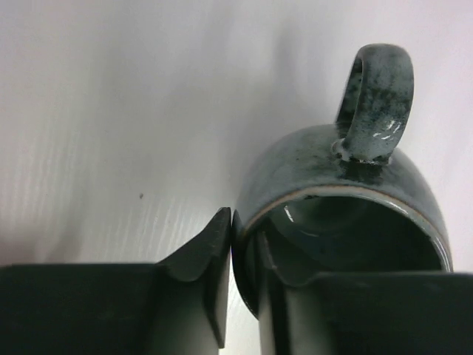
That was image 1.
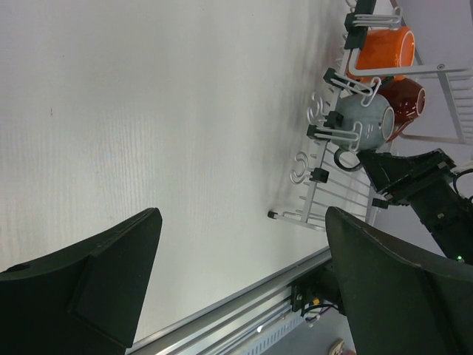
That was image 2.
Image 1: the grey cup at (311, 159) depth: 0.109 meters.
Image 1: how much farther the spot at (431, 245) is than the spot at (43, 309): 0.074 meters.
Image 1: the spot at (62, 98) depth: 0.144 meters.
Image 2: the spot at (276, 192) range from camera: 0.501 meters.
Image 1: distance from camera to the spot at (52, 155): 0.149 meters.
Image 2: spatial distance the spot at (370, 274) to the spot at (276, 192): 0.404 meters.
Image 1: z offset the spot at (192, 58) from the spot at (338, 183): 0.061 meters.
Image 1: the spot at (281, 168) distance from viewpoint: 0.114 meters.
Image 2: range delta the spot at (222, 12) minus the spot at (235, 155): -0.060 meters.
